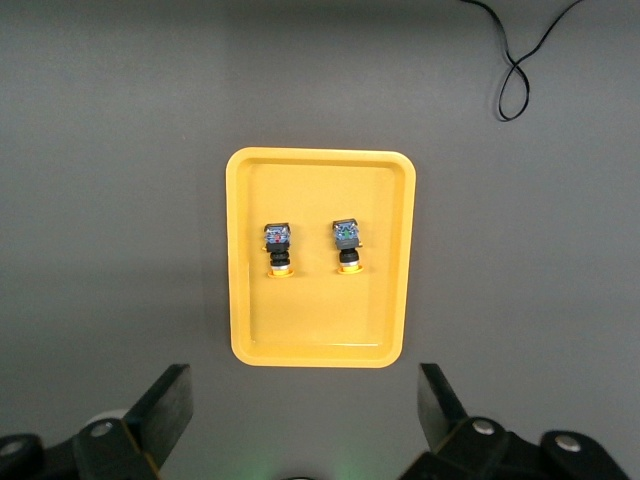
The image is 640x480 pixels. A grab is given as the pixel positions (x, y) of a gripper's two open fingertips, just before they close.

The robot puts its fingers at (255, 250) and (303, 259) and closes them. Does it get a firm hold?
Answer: Yes

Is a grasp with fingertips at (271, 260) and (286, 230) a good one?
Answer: No

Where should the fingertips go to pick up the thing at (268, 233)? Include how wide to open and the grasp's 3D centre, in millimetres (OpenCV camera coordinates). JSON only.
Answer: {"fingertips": [[261, 251], [297, 248]], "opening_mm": 55, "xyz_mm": [-64, 13, 583]}

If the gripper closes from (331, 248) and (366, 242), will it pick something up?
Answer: Yes

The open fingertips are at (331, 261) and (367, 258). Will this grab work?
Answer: Yes

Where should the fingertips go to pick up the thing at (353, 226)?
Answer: [[329, 248], [367, 242]]

